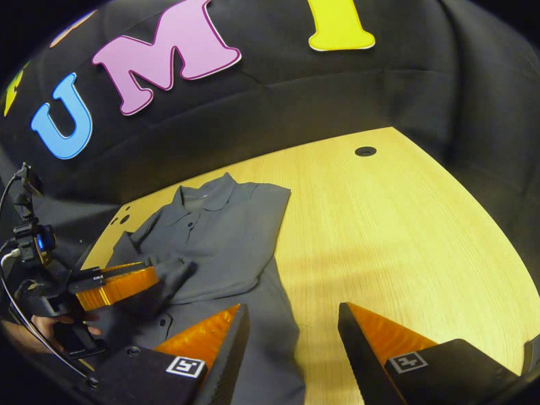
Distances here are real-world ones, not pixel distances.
Query: What's the length of the vector from point column 366, row 163 to point column 427, row 122?
Result: 30.8 cm
Query: What's the as-the-crow-flies distance from point column 385, row 137 to point column 174, row 175?
Result: 67.6 cm
Query: From this vantage point, how far off is point column 385, row 137?
Result: 52.4 cm
Query: I need to know which of point column 229, row 346 and point column 427, row 122 is farther from the camera.
Result: point column 427, row 122
Query: I want the one farther from the camera, point column 185, row 134 or point column 174, row 175.
Result: point column 174, row 175
Query: does the camera sit more than 17 cm from point column 308, row 192
True or false?
Result: true
Query: Is point column 366, row 163 nearer than 20 cm to the camera or not? True or false?
Result: false
